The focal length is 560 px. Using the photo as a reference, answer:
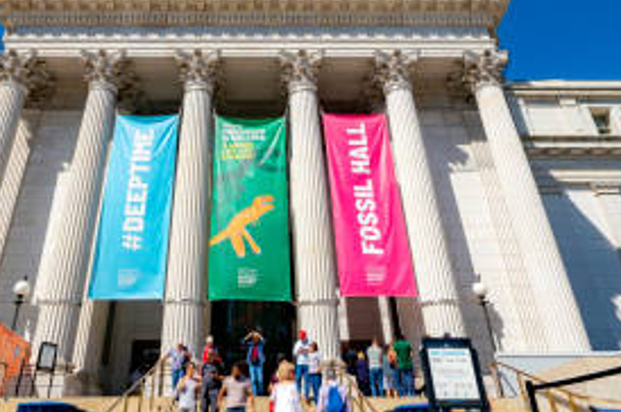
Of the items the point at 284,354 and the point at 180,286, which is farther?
the point at 284,354

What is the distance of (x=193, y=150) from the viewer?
1897cm

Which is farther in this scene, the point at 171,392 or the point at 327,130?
the point at 327,130

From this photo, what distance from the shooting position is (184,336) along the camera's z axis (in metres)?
16.5

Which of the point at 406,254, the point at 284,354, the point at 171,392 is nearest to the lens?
the point at 171,392

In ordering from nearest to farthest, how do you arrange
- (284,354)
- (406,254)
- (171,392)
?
1. (171,392)
2. (406,254)
3. (284,354)

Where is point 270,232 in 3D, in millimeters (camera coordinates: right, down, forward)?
(-1276, 683, 17313)

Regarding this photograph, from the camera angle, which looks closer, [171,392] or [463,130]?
[171,392]

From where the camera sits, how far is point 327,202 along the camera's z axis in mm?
19864

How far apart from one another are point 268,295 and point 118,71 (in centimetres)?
1075

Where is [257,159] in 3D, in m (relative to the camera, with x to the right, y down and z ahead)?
(-1.82, -1.61, 18.53)

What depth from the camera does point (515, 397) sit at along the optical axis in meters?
15.5

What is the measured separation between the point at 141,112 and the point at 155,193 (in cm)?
728

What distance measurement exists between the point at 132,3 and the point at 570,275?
763 inches

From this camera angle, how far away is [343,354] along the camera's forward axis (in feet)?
60.6

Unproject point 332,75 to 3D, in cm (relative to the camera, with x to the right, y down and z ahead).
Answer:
(80, -535, 2251)

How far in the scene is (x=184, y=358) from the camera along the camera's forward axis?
1385 cm

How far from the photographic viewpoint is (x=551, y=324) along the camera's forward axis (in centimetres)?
1827

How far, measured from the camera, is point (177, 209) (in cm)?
1798

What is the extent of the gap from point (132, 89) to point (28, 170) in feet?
16.7

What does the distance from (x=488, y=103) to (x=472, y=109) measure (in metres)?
2.13

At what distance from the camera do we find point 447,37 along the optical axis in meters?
22.4

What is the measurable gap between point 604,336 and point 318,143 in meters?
11.7
